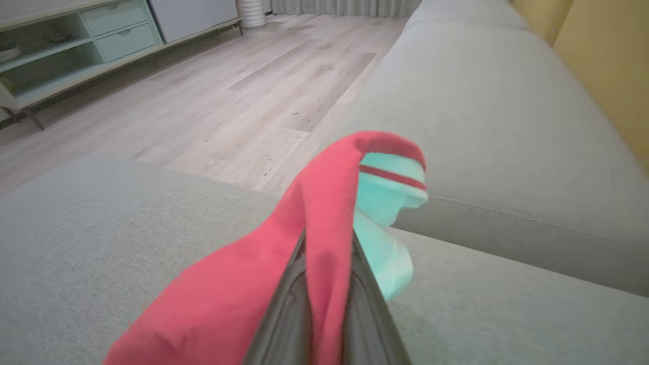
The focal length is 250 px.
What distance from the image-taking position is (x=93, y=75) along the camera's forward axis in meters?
1.492

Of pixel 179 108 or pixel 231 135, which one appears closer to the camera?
pixel 231 135

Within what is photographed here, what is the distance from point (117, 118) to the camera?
137.7 centimetres

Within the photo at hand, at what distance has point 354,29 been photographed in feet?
8.116

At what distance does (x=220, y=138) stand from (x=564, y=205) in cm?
121.1

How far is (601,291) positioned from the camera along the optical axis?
0.231 metres

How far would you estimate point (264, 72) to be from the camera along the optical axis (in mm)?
1733

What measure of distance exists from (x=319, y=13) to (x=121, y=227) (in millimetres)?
3737

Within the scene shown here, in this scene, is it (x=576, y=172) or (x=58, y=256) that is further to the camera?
(x=576, y=172)

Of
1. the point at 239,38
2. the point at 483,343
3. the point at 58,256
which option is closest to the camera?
the point at 483,343

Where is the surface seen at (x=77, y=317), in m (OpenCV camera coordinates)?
(-0.226, 0.104, 0.216)

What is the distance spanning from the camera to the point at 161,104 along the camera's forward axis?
1.468 metres

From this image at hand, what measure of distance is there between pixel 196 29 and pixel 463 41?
2.163 meters

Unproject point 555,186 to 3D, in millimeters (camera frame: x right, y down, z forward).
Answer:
(329, -25, 344)

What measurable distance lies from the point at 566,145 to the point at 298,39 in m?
2.474

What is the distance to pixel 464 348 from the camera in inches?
7.43

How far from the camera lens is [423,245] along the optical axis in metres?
0.273

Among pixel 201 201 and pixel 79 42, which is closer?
pixel 201 201

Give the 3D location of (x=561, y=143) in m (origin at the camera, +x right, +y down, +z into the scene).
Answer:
(0.392, -0.100, 0.399)

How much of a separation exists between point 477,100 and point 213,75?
1.811 meters

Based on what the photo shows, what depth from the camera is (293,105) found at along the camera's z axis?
4.445ft

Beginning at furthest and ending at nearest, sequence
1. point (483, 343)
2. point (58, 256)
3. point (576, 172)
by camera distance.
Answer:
point (576, 172) > point (58, 256) > point (483, 343)

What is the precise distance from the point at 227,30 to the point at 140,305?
129.92 inches
